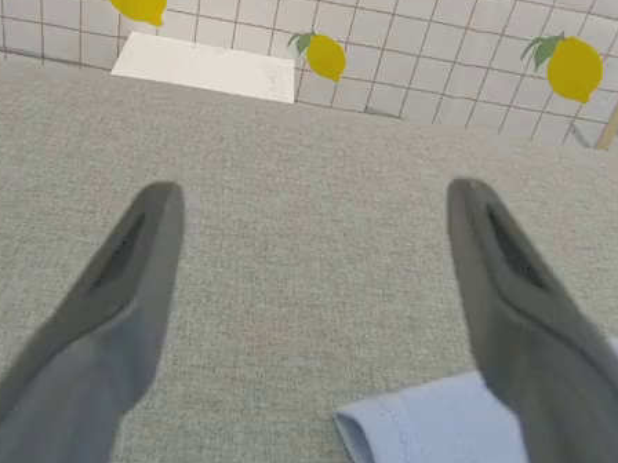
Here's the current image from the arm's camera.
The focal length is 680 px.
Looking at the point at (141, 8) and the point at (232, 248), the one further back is the point at (141, 8).
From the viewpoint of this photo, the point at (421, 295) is 26.7 centimetres away.
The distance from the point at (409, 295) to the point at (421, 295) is 0.5 centimetres.
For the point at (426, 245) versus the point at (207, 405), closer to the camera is the point at (207, 405).
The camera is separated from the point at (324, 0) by 78.8 centimetres.
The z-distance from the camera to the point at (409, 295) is 26.6 centimetres.
